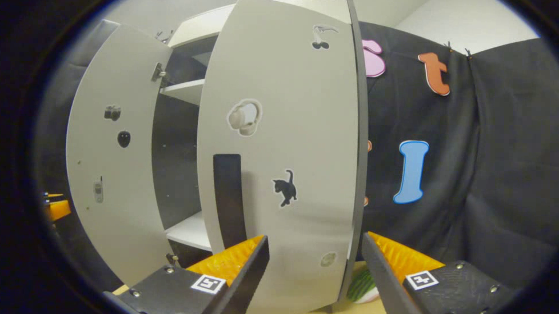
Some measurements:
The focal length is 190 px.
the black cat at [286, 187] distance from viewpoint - 0.310m.
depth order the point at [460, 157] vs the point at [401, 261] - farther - The point at [460, 157].
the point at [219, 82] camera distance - 0.293m.
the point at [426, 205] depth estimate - 0.610m.
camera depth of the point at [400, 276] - 0.064m.
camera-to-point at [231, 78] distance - 0.293m.
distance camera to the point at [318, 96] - 0.296m.
